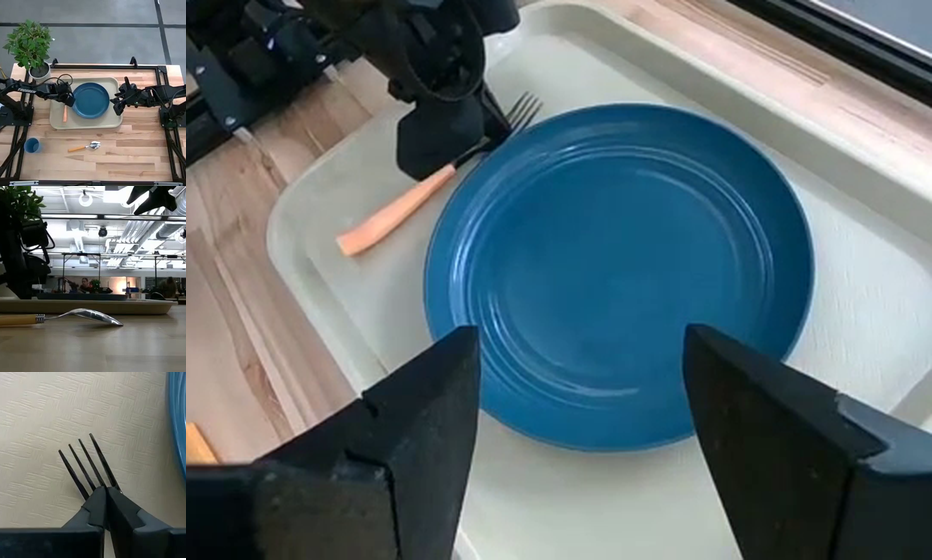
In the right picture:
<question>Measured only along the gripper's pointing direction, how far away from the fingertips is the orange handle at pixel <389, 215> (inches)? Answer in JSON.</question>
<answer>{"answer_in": 13.0}</answer>
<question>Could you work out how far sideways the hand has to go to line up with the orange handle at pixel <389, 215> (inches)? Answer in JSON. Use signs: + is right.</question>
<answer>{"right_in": -5.1}</answer>
